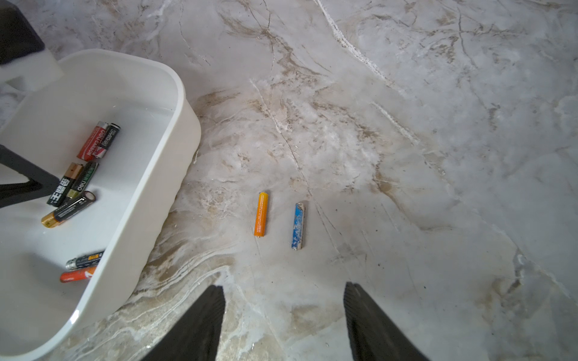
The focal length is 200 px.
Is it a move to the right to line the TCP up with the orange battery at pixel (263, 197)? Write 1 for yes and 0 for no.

0

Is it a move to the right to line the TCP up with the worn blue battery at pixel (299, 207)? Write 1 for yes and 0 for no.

1

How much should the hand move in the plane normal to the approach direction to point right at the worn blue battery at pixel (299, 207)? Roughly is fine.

right by 1 cm; down by 3 cm

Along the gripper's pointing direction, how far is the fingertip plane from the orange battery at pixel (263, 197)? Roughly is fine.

12 cm

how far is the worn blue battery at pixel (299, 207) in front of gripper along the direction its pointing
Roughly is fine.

11 cm

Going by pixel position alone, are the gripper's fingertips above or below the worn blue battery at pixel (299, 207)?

below

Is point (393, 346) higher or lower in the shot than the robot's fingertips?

lower

